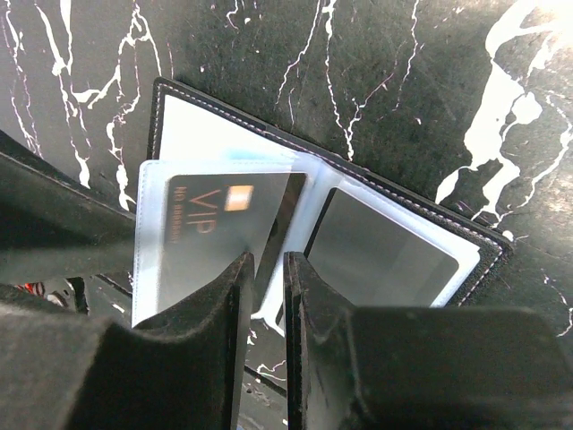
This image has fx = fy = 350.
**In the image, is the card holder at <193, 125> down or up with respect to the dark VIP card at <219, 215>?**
up

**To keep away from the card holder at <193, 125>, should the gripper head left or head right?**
right

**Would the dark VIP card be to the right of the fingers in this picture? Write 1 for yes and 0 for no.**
0

